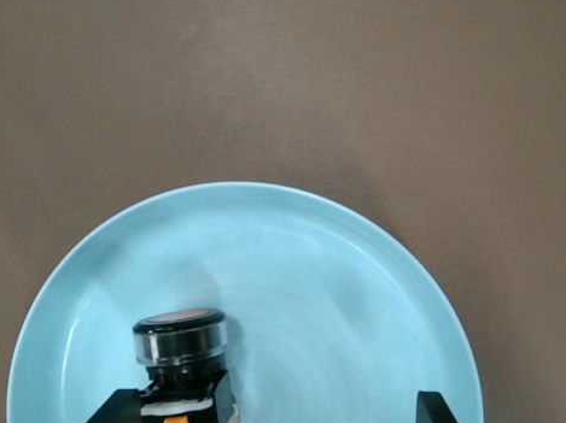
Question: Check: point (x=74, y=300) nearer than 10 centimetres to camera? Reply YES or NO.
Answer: NO

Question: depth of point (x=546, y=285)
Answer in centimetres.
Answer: 18.3 centimetres

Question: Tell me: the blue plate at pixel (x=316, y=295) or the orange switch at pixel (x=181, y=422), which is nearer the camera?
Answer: the orange switch

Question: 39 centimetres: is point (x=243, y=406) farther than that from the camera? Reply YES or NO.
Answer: NO

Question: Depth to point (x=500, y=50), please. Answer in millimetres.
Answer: 189 millimetres

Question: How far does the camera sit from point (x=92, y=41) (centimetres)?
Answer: 20.6 centimetres

